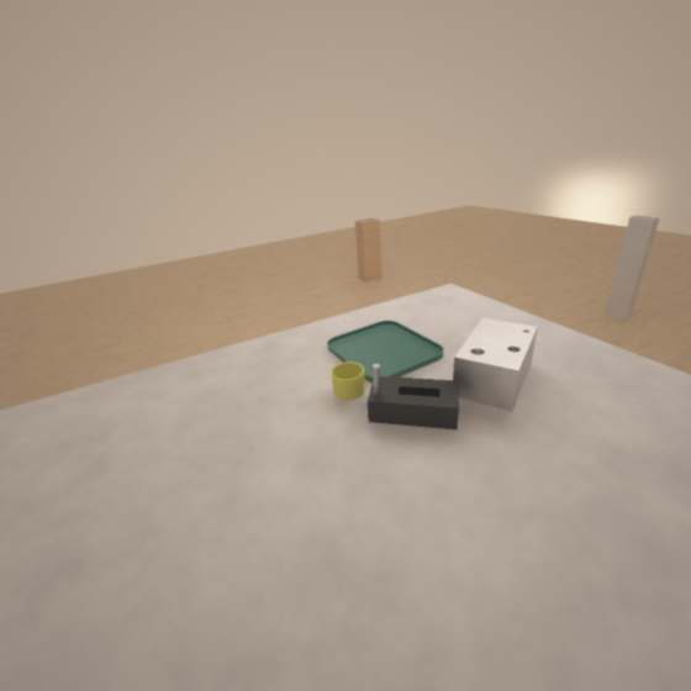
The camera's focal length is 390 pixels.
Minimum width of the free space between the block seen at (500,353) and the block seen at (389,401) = 0.8 cm
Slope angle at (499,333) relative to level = 0°
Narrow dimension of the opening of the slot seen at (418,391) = 1.9 cm
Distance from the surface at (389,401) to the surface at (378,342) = 21.7 cm
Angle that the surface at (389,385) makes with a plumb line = 90°
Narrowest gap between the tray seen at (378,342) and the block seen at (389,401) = 2.9 cm
